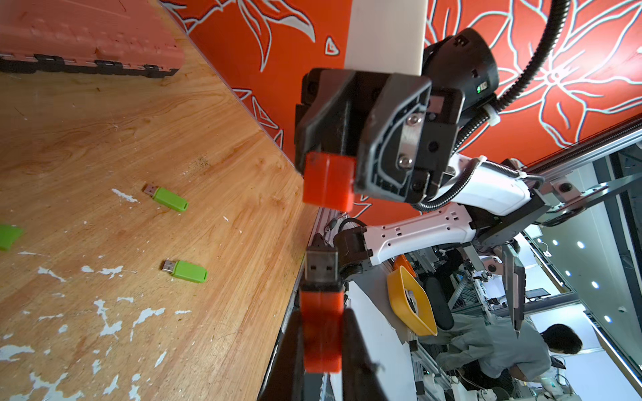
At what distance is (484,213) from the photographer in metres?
0.390

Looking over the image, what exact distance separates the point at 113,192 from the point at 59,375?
176mm

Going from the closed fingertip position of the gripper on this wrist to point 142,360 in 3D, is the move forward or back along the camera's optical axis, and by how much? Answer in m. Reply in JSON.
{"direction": "forward", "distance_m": 0.139}

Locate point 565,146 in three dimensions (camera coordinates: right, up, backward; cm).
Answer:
(64.0, 11.8, -59.6)

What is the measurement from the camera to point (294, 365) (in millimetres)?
64

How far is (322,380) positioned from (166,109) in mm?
478

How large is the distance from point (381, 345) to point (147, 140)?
672 millimetres

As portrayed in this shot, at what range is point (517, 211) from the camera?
368mm

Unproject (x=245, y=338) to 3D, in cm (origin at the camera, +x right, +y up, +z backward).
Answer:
(-11.5, -19.8, -32.9)

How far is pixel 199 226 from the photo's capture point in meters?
0.351

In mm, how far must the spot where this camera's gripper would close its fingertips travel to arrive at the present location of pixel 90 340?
265

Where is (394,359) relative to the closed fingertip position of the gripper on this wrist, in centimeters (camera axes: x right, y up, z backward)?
(19.1, -37.6, -52.3)

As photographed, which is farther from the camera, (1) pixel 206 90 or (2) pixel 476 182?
(1) pixel 206 90

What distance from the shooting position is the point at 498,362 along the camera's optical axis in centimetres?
194.9

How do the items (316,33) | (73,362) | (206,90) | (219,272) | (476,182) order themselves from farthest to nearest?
(316,33)
(206,90)
(219,272)
(476,182)
(73,362)

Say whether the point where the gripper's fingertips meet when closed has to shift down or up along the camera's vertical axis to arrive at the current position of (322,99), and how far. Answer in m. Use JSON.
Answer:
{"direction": "up", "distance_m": 0.095}

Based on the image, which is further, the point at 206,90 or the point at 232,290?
the point at 206,90

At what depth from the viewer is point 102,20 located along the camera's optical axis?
1.026 ft

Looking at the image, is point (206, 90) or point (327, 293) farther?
point (206, 90)

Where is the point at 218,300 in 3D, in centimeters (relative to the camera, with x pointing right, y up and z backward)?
(-15.2, -14.4, -32.3)

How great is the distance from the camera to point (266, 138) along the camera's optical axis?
0.617 meters

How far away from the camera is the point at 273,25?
0.576 metres

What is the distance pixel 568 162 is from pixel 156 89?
0.964 m

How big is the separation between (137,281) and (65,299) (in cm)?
5.6

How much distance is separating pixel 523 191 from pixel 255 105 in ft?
2.183

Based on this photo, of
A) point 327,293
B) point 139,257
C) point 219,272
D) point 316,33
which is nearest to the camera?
point 327,293

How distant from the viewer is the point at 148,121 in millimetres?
362
